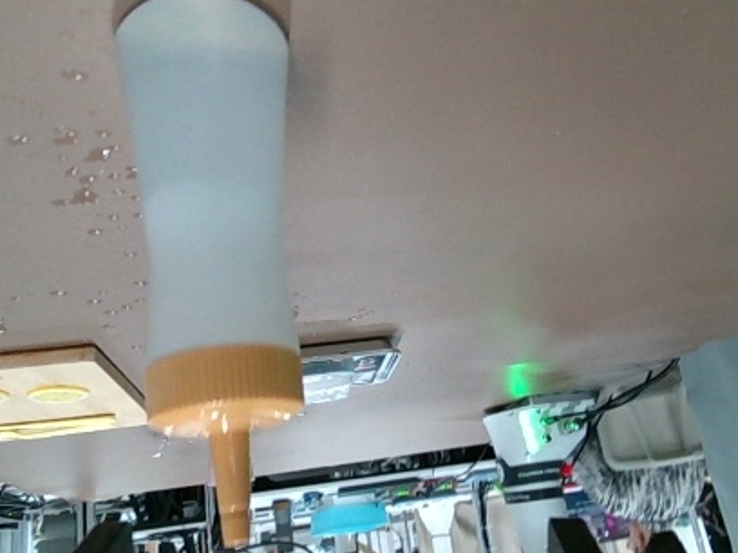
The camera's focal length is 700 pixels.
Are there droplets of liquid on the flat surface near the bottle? Yes, there are droplets.
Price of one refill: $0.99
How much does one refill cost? One refill costs $0.99.
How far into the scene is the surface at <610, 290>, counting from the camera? approx. 72.9 centimeters
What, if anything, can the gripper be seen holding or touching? The gripper can't be seen holding or touching anything.
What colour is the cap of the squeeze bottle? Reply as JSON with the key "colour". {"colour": "orange"}
